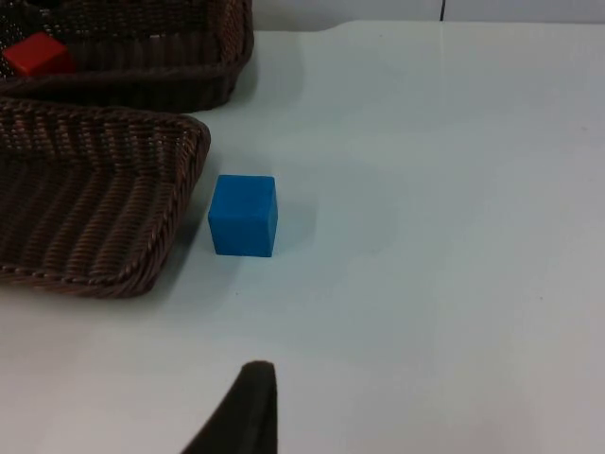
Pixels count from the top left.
the spot at pixel (318, 187) depth from viewpoint	0.55 m
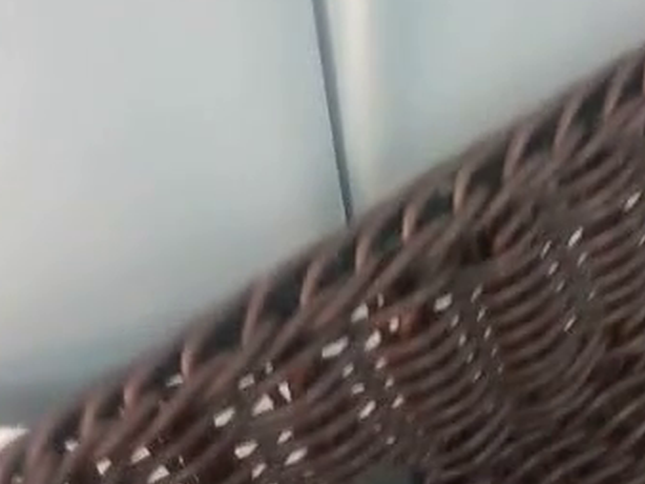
the grey partition @ (39, 29) depth from viewpoint	0.22 m
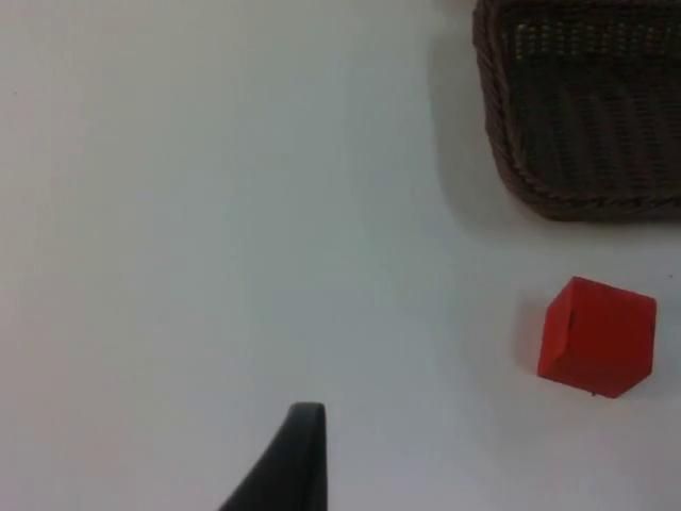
the red cube @ (596, 335) depth from viewpoint	0.37 m
